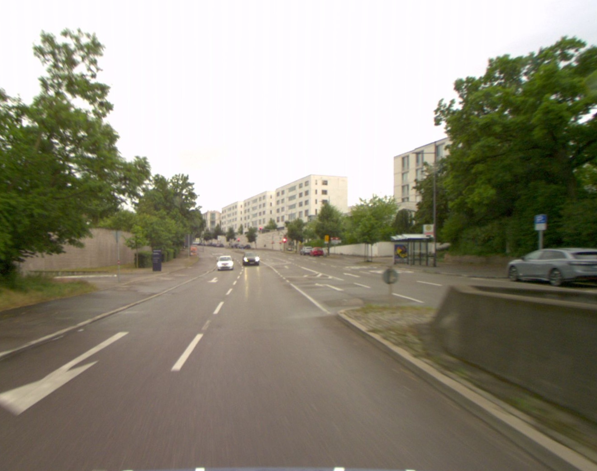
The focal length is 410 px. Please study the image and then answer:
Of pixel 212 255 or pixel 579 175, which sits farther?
pixel 212 255

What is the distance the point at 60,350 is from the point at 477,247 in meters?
39.2

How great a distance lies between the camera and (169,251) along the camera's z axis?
5869 cm

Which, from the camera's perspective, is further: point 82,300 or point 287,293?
point 287,293

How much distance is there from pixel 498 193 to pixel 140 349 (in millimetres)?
38807

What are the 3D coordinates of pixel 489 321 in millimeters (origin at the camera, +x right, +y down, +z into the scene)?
(2024, 995, 5236)

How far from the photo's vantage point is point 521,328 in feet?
15.3

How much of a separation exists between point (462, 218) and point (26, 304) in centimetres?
4043

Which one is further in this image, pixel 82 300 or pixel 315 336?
pixel 82 300

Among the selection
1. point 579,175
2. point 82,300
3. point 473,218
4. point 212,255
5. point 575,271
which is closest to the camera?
point 82,300

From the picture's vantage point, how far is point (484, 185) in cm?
3442

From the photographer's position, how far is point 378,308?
13497 millimetres

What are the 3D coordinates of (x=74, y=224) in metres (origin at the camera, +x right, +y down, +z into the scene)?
(-8.92, -0.46, 14.83)

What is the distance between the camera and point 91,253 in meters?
41.3

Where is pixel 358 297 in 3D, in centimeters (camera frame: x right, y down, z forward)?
(202, 240, 1656)

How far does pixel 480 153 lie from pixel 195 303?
26.1 m

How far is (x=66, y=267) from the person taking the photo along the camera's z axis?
3753 centimetres

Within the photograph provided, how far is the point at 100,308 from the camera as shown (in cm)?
1279

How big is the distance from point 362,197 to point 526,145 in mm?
41504

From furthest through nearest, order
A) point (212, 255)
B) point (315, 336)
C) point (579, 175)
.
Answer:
point (212, 255) → point (579, 175) → point (315, 336)

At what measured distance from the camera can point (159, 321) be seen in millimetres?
10693

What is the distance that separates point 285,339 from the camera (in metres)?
8.56

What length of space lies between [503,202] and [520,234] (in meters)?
6.70
